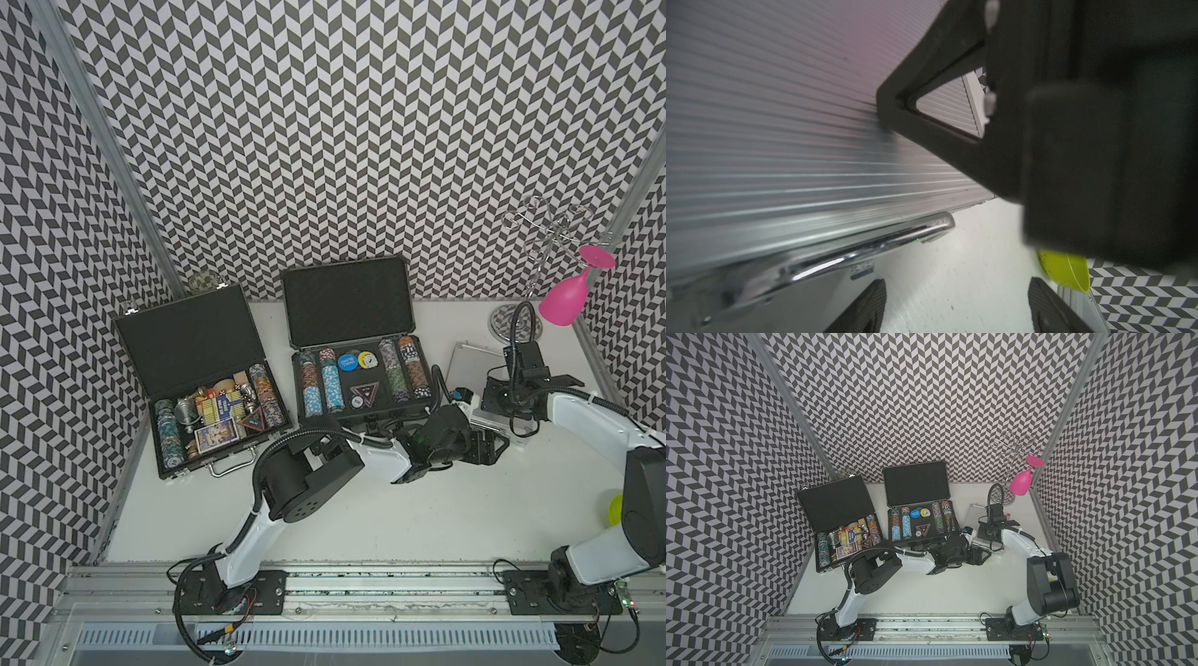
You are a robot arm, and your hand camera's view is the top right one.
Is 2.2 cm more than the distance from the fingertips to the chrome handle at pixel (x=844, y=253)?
no
